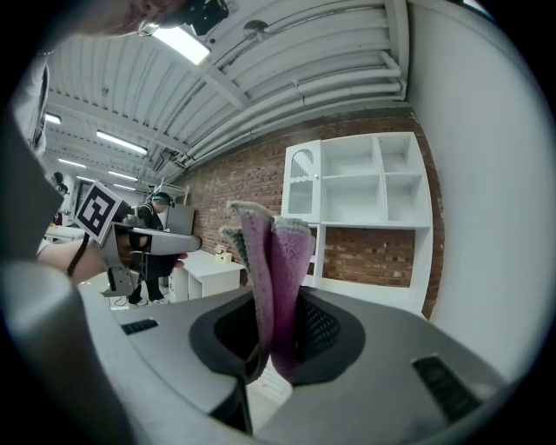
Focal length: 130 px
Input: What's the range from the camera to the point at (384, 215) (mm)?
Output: ~653 mm.
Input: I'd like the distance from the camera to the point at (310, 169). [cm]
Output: ~91.8 cm.
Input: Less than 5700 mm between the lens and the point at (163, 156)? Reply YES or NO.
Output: YES.
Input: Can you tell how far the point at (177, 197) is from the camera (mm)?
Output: ~2958 mm.
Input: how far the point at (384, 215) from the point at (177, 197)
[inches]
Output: ~160.4 in.
